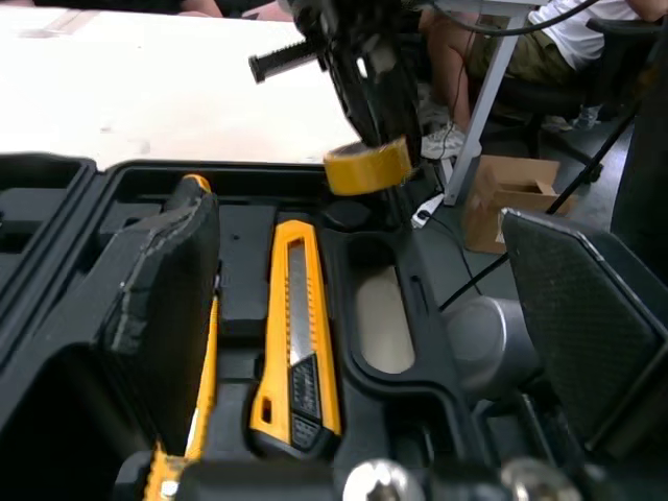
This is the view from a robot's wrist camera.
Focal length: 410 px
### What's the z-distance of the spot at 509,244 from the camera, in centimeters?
9.7 cm

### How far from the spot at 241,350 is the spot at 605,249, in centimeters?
16.0 cm

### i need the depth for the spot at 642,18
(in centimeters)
116.8 cm

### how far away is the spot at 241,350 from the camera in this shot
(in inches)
7.6 in

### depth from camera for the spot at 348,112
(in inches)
9.7 in

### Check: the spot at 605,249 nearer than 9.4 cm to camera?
yes

